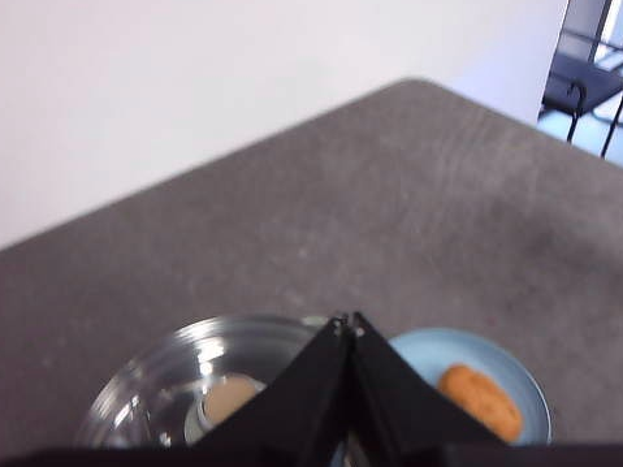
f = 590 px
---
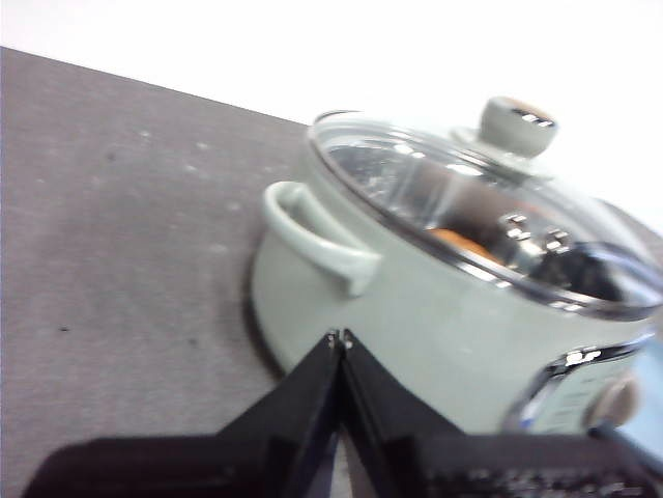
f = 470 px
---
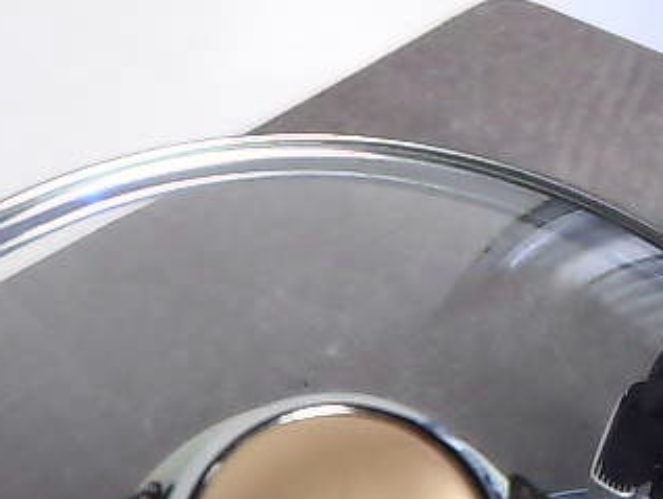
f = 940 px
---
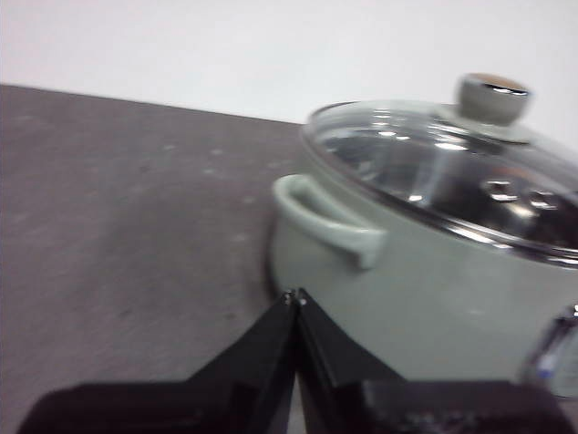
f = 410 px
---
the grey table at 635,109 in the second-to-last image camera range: 97.7 cm.
